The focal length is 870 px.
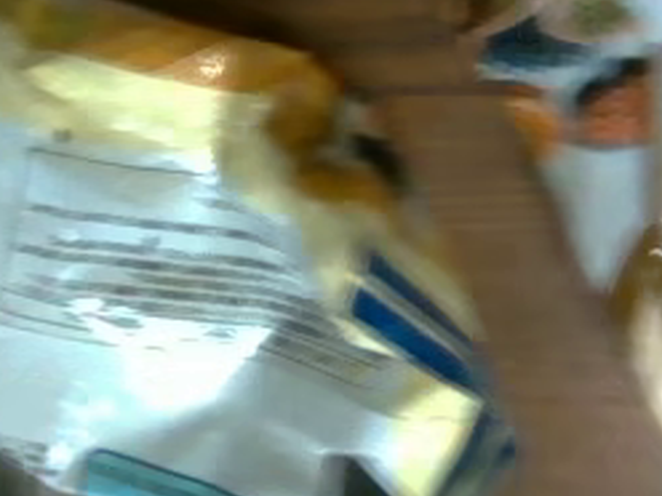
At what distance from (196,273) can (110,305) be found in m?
0.02

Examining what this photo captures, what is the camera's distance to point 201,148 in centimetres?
15.8

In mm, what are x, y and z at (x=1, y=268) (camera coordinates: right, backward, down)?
(-67, -170, 4)

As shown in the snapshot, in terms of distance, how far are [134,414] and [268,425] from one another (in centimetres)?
3.0

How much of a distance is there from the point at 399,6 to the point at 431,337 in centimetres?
6.1

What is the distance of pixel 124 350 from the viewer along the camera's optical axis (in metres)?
0.18

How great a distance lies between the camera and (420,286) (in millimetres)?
169

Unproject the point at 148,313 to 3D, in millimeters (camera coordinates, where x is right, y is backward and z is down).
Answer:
(-37, -172, 13)

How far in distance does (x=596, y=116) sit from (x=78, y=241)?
0.315ft

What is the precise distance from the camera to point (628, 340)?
0.623 feet

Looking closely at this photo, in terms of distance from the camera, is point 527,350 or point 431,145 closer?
point 431,145

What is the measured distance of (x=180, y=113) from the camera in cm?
15.7

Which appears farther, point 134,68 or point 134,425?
point 134,425

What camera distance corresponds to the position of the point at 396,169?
17.5 centimetres

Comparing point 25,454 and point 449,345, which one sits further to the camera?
point 25,454

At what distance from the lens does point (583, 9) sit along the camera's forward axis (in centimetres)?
14.8

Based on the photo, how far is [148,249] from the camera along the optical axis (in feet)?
0.54

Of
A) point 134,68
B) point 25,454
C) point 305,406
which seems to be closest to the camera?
point 134,68

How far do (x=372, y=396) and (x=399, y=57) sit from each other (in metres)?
0.07

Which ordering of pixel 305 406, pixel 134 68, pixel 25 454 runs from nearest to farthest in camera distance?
pixel 134 68 < pixel 305 406 < pixel 25 454

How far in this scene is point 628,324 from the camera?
0.18m

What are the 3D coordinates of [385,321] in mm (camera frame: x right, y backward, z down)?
(9, -167, 13)

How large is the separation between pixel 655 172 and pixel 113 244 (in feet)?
0.32
